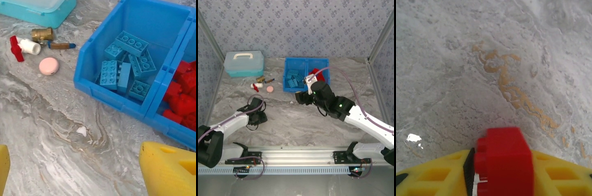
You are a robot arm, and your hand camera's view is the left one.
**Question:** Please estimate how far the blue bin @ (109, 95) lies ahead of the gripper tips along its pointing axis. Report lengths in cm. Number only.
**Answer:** 23.7

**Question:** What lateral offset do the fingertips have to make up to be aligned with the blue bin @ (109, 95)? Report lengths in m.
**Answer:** right: 0.071

